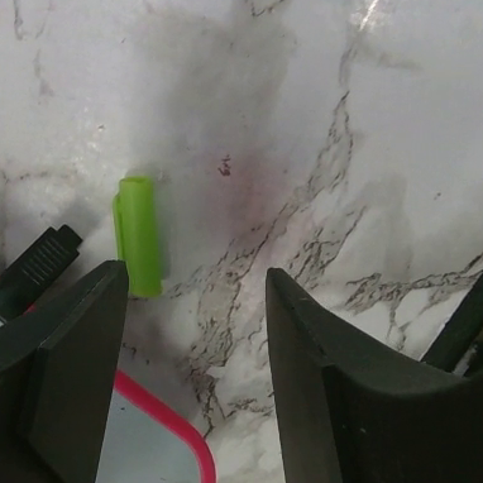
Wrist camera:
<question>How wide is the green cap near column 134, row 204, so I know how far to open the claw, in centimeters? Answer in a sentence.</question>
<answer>In reality, the green cap near column 134, row 204 is 1.5 centimeters wide.</answer>
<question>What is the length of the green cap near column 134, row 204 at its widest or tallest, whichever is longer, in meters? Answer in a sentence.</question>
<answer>The overall length of the green cap near column 134, row 204 works out to 0.043 meters.</answer>
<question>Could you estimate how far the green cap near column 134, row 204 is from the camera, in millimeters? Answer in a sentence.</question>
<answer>Seen from the camera, the green cap near column 134, row 204 lies at a depth of 168 millimeters.</answer>
